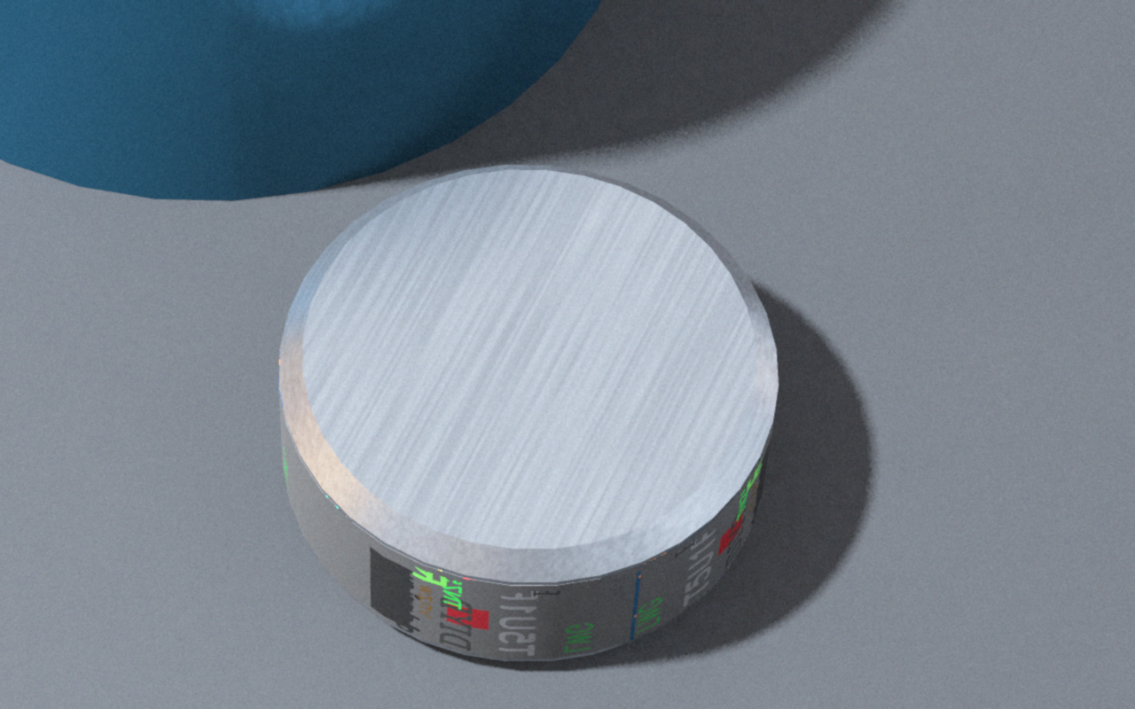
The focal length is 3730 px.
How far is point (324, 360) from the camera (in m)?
0.629
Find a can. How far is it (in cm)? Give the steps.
Position in the image: (526, 411)
Edges: (528, 165), (528, 660)
Size in the image = 660 - 165 = 495 px
True size ≈ 8.7 cm
Depth = focal length * true size / size in the image = 3730 * 8.7 / 495 = 65.6 cm
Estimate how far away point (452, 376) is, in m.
0.628
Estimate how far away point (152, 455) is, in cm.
65.9
